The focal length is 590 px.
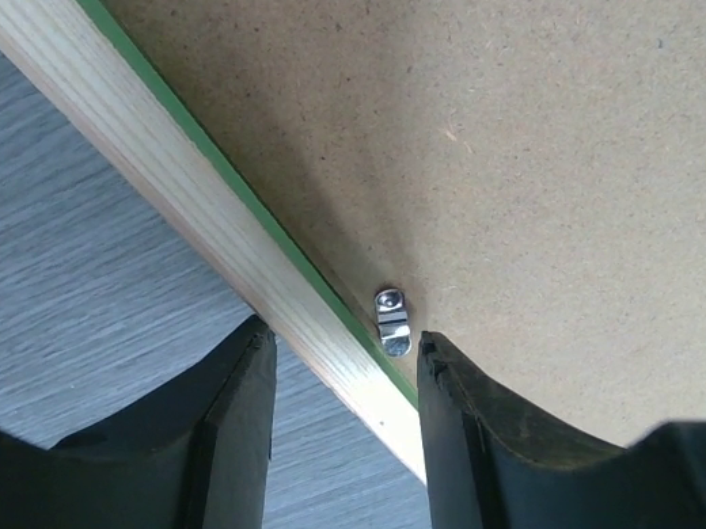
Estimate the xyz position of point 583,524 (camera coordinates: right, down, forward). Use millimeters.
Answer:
(19, 21, 47)

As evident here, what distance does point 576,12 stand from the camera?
0.107m

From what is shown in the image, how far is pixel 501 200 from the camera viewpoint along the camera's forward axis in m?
0.133

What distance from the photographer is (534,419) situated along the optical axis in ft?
0.279

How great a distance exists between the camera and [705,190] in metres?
0.140

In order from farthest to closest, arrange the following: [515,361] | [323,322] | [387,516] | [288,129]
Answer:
[387,516] → [515,361] → [323,322] → [288,129]

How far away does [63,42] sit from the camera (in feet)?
0.309

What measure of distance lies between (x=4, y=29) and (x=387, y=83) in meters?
0.065

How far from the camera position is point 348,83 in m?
0.114

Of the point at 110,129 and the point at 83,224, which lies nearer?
the point at 110,129

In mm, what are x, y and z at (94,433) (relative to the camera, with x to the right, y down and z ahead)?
(-35, 23, 79)

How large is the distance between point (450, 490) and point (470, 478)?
0.057 ft

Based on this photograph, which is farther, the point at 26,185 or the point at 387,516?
the point at 387,516

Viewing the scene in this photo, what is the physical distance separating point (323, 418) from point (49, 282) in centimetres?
9.7

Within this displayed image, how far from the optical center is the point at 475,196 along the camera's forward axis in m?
0.131

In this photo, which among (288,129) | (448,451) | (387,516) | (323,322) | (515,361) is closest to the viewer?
(448,451)

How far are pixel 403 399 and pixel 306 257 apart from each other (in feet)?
0.180

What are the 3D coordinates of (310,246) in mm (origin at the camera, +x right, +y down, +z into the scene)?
(-10, -4, 137)

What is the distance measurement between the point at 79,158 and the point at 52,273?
3.5cm

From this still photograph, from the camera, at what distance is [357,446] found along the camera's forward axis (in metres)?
0.214

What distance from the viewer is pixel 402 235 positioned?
0.448ft

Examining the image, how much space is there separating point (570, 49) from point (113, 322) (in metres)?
0.127

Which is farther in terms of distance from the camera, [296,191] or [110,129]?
[296,191]
